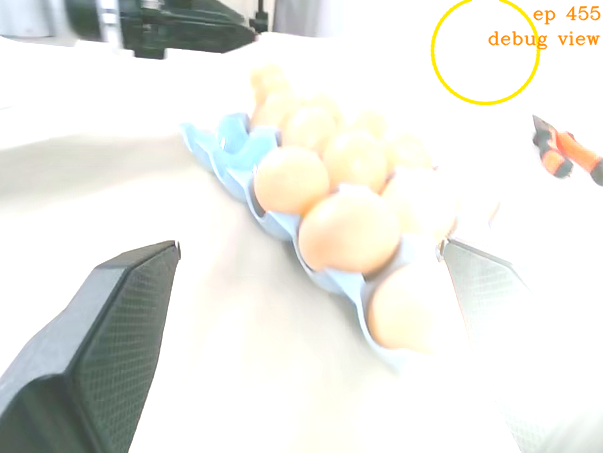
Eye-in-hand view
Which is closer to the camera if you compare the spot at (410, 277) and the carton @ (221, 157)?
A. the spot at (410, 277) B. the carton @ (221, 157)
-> A. the spot at (410, 277)
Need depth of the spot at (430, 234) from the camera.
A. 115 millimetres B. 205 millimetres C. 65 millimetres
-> B. 205 millimetres
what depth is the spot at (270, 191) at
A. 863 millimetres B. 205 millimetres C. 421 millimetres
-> B. 205 millimetres
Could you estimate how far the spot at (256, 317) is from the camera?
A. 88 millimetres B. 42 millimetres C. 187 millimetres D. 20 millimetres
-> C. 187 millimetres
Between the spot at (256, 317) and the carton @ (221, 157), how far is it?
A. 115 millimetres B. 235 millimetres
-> A. 115 millimetres
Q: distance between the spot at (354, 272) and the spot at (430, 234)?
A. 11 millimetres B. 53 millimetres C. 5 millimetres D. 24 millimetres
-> B. 53 millimetres
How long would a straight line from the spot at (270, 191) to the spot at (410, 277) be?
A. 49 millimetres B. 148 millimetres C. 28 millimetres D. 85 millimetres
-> D. 85 millimetres
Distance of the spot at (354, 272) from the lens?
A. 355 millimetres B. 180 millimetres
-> B. 180 millimetres
